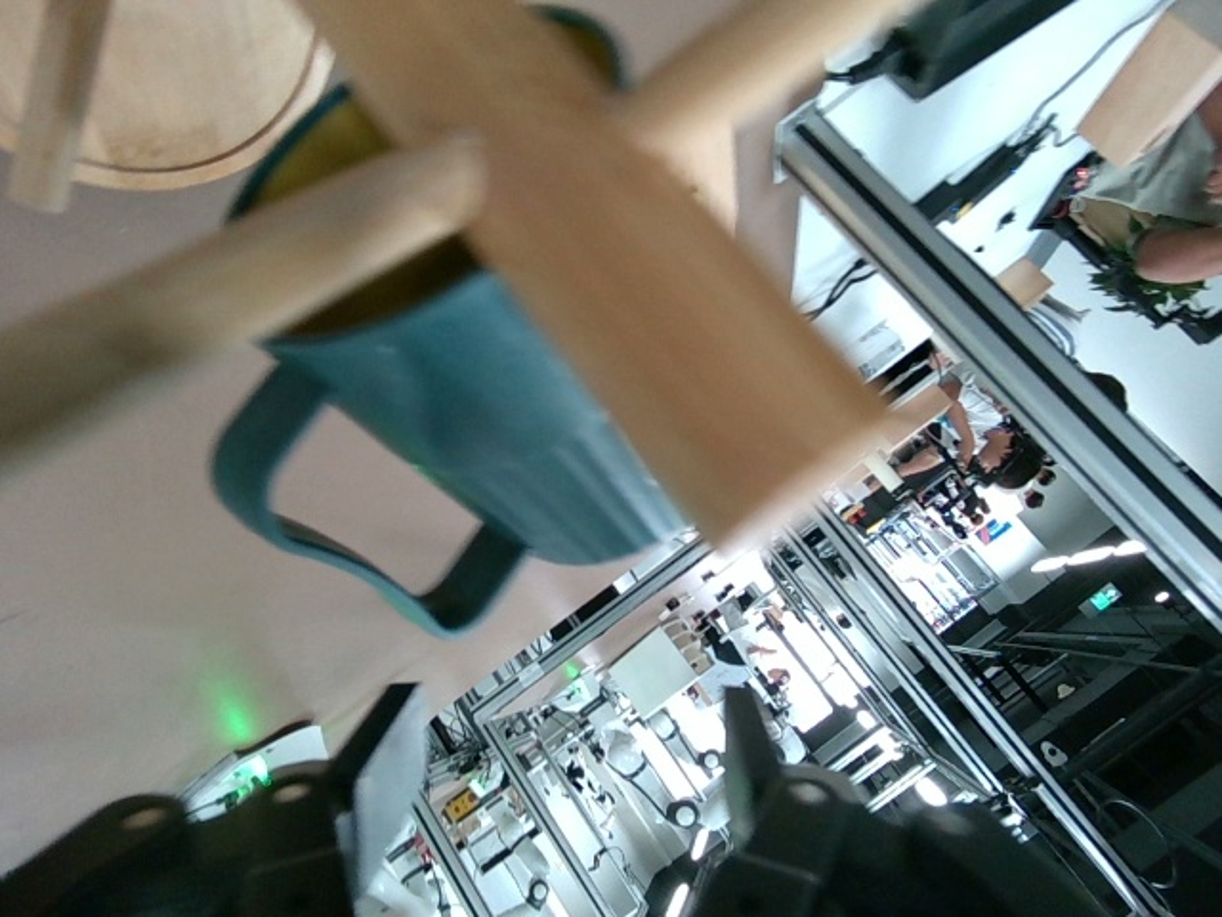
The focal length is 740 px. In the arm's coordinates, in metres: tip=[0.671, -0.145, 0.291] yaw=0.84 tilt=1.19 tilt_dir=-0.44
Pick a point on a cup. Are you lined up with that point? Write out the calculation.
Cup: pixel (461, 440)
Going straight down, the gripper lands at: (75, 15)
Offset right in the image ≈ 0.016 m
Offset up in the image ≈ 0.066 m (measured in the arm's xy plane; from this camera angle, the point appears below the landing spot)
Image right, in the arm's axes = (cos(yaw), sin(yaw)) = (cos(0.84), sin(0.84)) = (0.667, 0.745)
Image up, in the arm's axes = (-sin(yaw), cos(yaw)) = (-0.745, 0.667)
Move = offset right × image right + offset up × image up = 0.016 × (0.667, 0.745) + 0.066 × (-0.745, 0.667) = (-0.038, 0.056) m
Goal = tip + move = (0.671, -0.145) + (-0.038, 0.056) = (0.633, -0.089) m
Length of the move = √((-0.038)² + 0.056²) = 0.068 m
Lined up (within 0.02 m)? 0.068 ≥ 0.02, so no
